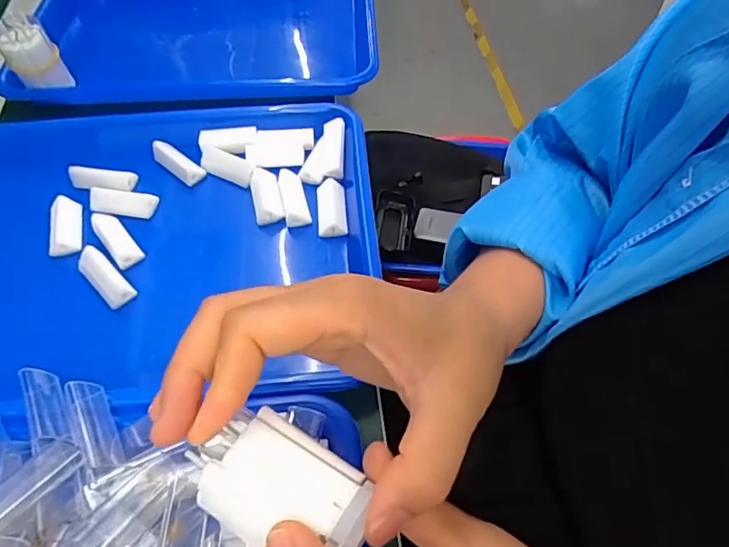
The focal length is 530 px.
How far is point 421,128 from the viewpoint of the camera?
95.78 inches

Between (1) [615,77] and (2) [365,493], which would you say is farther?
(1) [615,77]

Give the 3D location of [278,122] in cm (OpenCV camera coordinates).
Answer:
(-7.2, -12.6, 44.5)

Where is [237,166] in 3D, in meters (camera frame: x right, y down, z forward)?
(-0.099, -0.084, 0.419)

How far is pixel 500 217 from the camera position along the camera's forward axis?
0.287 meters

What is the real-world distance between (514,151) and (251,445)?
0.813 feet

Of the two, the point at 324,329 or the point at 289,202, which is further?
the point at 289,202

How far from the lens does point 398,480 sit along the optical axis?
17.5 cm

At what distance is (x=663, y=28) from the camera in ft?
0.867

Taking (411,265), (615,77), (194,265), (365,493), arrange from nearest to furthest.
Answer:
(365,493) < (615,77) < (194,265) < (411,265)

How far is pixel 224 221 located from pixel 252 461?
0.841ft

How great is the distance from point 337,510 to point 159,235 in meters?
0.285

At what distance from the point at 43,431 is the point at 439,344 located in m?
0.220

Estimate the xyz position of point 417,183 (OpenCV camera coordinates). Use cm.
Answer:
(7.7, -12.9, 75.5)

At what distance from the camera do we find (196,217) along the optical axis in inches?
16.32

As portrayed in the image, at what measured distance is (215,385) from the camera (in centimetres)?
18.4

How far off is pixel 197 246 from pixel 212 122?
4.49 inches

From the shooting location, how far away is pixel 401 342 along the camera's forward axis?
0.196 m

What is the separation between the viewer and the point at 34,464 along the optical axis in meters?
0.282

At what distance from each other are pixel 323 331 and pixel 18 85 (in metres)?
0.438

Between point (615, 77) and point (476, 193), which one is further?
point (476, 193)

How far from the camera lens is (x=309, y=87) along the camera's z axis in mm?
473

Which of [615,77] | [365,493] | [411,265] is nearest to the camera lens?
[365,493]
